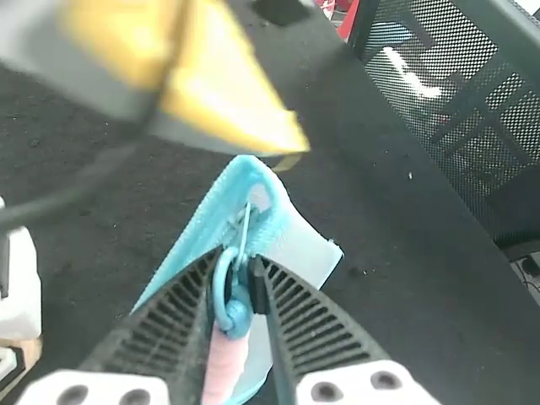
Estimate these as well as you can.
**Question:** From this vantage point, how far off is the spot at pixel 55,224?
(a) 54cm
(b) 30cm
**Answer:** (b)

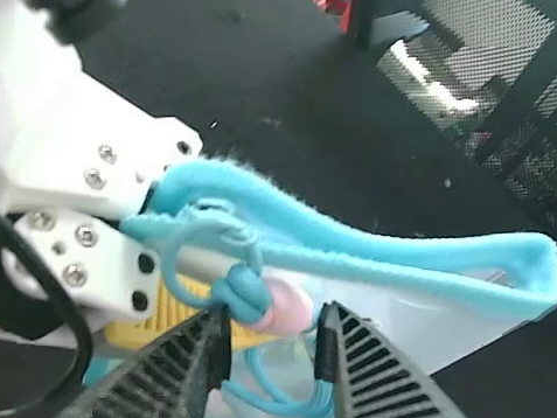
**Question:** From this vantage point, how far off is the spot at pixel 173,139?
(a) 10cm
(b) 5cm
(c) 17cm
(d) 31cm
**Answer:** (c)

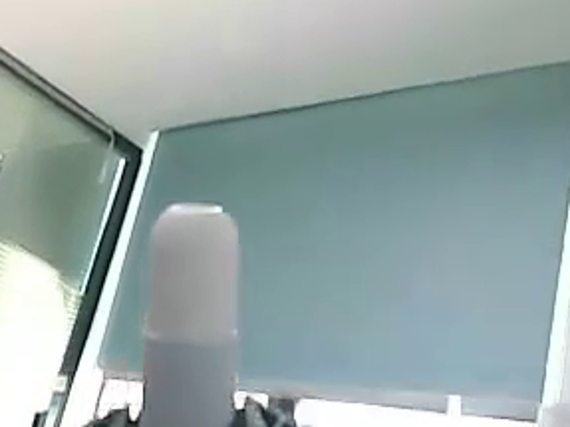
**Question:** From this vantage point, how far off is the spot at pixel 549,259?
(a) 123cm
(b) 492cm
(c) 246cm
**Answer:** (c)

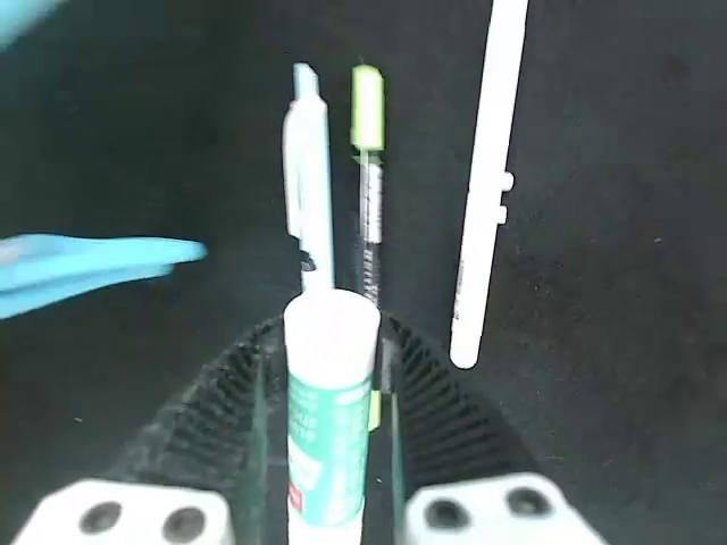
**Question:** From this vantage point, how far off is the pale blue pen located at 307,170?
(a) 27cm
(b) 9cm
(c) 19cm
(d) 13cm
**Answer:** (c)

